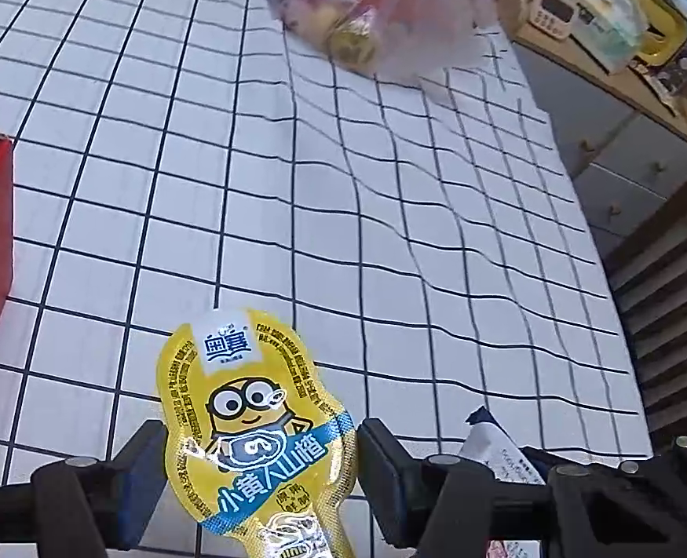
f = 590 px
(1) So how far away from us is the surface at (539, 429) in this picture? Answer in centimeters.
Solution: Around 39.3 cm.
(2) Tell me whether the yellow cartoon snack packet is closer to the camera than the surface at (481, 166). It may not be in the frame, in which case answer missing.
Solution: yes
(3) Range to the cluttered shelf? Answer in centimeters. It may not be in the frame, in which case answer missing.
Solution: About 80.0 cm.
